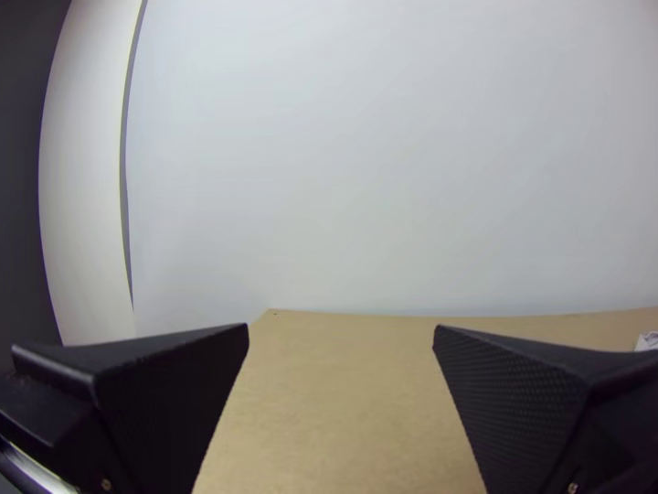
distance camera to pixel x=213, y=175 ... 24.0 in
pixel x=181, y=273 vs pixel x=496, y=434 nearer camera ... pixel x=496, y=434
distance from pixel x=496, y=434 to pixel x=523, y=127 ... 23.2 in
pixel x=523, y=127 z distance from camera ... 18.8 in
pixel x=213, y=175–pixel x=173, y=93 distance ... 9.6 in
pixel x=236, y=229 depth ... 24.2 in
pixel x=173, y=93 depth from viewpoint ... 23.9 in
